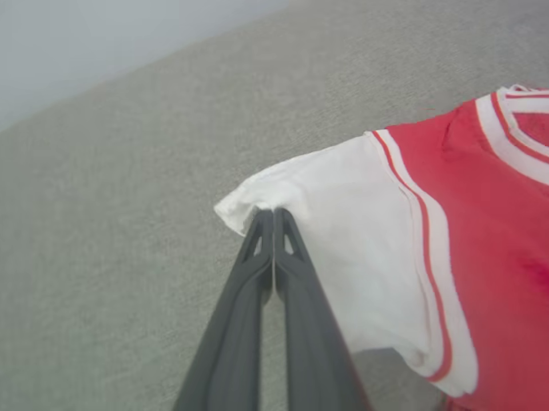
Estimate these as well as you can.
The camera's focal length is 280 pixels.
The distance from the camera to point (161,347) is 0.19 metres.
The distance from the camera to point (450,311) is 0.14 metres.
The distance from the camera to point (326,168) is 0.16 metres.
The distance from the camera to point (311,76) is 0.26 metres.
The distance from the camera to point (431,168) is 0.18 metres.
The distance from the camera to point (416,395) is 0.16 metres.
